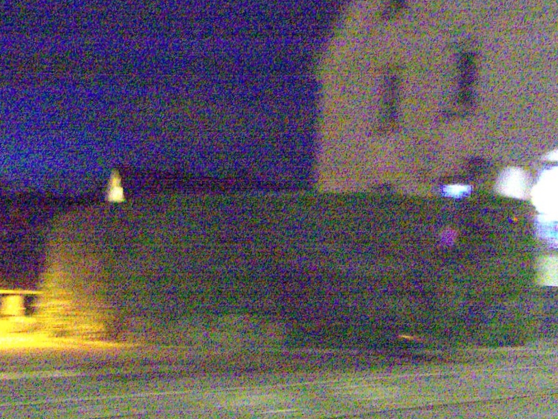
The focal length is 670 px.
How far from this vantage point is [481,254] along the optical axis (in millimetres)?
12283

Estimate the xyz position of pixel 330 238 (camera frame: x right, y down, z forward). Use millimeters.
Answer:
(876, 485, 11589)

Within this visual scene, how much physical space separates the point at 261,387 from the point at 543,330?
931cm

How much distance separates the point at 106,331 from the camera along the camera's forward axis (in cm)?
1545

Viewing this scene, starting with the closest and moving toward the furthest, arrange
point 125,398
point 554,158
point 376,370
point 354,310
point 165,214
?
point 125,398 → point 376,370 → point 354,310 → point 165,214 → point 554,158

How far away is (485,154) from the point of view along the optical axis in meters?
16.2

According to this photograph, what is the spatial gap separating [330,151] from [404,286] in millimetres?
10083

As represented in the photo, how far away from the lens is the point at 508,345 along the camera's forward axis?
12652 mm

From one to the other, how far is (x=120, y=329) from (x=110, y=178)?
33636mm

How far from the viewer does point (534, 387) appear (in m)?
8.64

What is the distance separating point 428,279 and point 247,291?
321 centimetres

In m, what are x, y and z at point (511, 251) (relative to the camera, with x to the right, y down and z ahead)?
(4.29, 0.76, 12.64)

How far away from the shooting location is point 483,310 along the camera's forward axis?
480 inches

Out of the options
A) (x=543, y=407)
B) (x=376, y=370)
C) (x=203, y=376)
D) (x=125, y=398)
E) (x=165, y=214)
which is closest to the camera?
(x=125, y=398)

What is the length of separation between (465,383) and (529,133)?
8.27 metres

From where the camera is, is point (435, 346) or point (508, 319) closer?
point (435, 346)

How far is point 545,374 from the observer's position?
9479mm

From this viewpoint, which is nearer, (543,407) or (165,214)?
(543,407)

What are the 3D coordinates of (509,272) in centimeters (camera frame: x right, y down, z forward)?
(428, 114, 1265)

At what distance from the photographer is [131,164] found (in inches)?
1850

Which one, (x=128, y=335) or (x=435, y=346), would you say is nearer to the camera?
(x=435, y=346)

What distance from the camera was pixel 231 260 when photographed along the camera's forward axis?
40.7 feet

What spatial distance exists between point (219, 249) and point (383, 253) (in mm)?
3048
